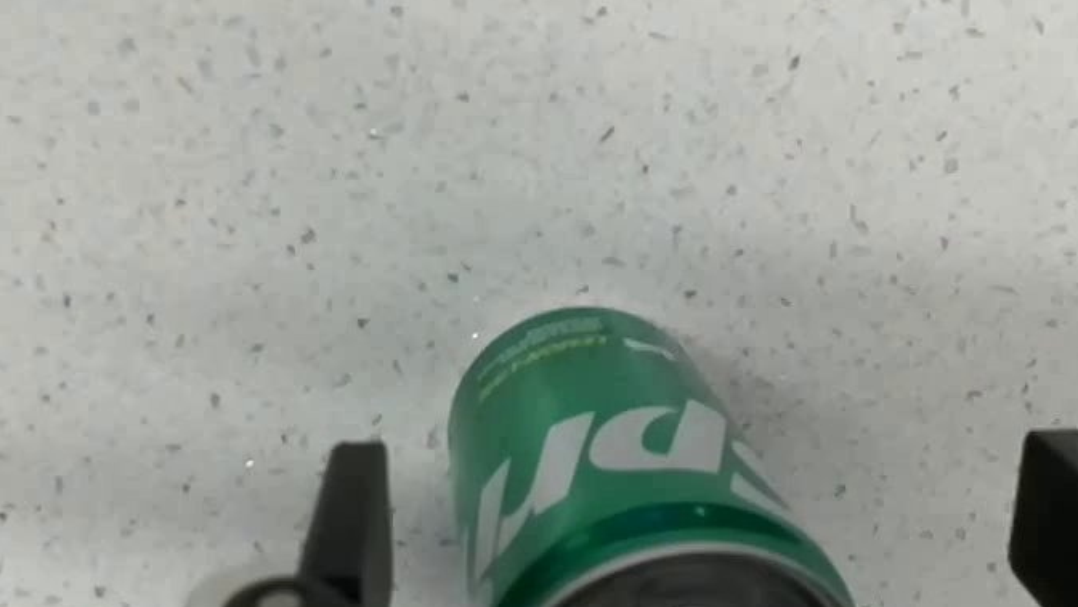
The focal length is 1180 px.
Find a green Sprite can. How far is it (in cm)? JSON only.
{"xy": [661, 598], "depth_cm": 15.9}
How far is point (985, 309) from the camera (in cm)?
25.2
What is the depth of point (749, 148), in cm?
23.7
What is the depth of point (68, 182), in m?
0.227
